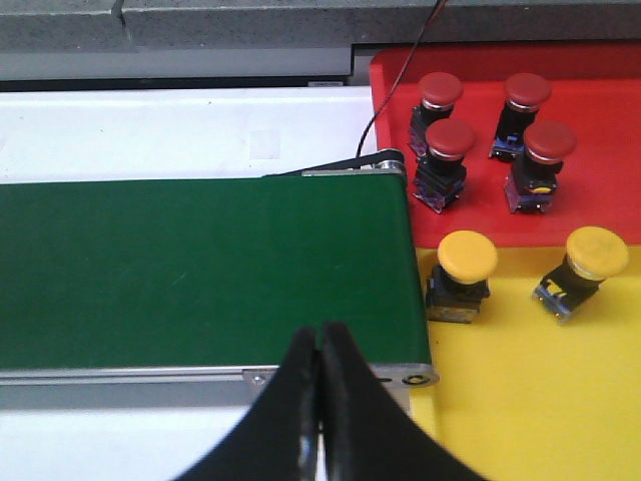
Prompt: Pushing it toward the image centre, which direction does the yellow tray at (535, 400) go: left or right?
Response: left

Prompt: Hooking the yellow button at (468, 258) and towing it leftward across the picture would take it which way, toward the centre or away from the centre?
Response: toward the centre

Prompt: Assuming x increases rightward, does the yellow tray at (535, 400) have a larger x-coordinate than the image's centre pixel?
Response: yes

